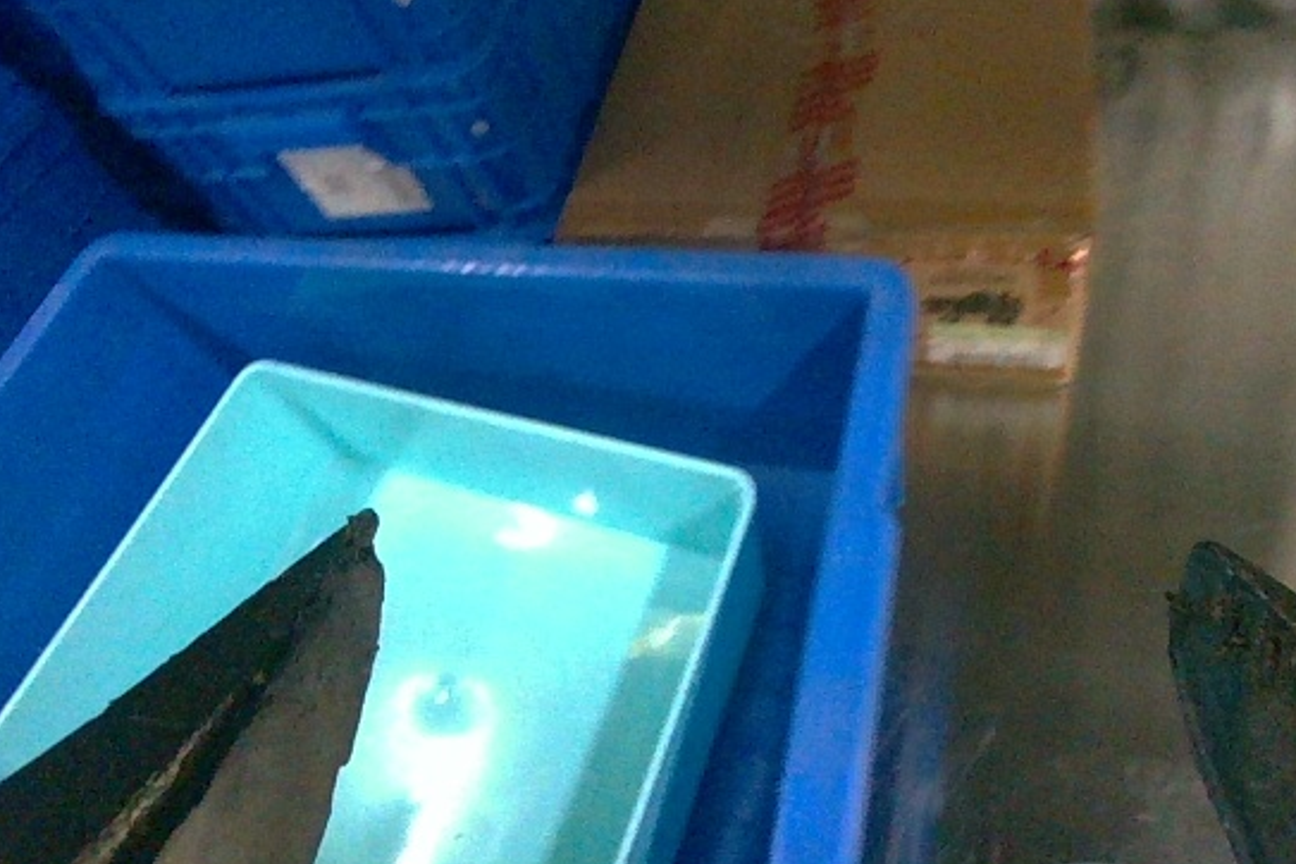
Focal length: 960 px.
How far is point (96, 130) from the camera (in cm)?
75.4
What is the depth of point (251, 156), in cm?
72.4
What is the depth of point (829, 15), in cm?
78.9
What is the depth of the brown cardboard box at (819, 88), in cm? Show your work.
Actual span: about 37.6 cm
Endpoints: (623, 61), (1091, 127)
Span in pixels = sqrt((1091 - 623)^2 + (127 - 61)^2) = 473 px
Distance = focal length * actual span / span in pixels = 960 * 37.6 / 473 = 76.3 cm
